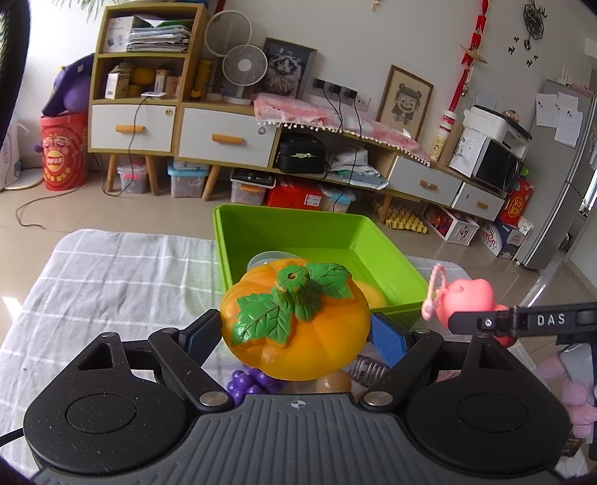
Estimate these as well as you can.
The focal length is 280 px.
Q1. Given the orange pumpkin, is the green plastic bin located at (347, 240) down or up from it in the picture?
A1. up

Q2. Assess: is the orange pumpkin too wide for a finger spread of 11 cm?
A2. no

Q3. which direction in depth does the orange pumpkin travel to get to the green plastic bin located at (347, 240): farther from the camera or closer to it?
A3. farther

